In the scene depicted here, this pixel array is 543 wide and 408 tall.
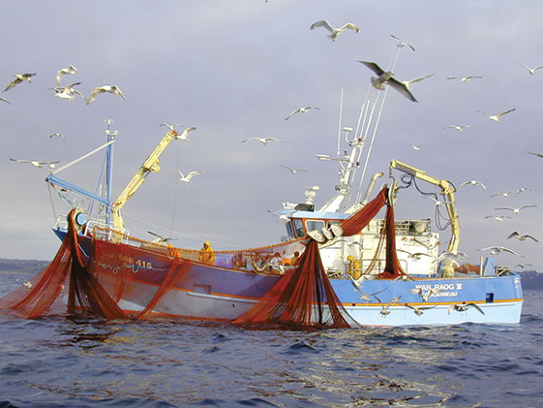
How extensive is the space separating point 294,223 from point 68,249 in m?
7.91

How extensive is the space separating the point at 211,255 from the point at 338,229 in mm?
4374

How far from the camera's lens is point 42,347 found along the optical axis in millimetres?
11245

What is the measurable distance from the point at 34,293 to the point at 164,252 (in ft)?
13.2

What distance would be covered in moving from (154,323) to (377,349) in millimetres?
6914

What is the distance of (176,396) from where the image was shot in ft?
25.5

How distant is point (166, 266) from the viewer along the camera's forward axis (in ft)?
53.5

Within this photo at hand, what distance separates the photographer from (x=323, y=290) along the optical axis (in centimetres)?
1550

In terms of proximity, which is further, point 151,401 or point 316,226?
point 316,226

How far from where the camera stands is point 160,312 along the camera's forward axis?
16.9 metres

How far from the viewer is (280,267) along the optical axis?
15943 mm

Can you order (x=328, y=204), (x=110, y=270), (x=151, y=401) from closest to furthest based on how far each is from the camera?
(x=151, y=401) < (x=110, y=270) < (x=328, y=204)

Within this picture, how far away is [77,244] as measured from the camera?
15.8 m

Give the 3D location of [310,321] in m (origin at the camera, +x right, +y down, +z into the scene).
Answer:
(1.18, 3.57, 15.46)

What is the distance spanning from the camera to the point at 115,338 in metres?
12.5

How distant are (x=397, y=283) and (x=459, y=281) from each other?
8.08ft

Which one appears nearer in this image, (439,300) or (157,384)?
(157,384)

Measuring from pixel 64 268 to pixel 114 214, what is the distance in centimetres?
540

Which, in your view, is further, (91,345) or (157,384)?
(91,345)

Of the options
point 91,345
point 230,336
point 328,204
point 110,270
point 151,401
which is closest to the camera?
point 151,401

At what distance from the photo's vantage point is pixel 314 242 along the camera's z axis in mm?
15412

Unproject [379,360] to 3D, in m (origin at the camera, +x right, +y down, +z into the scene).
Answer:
(2.41, 3.48, 11.26)

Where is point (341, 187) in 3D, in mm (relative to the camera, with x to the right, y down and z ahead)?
(2802, -658, 20399)
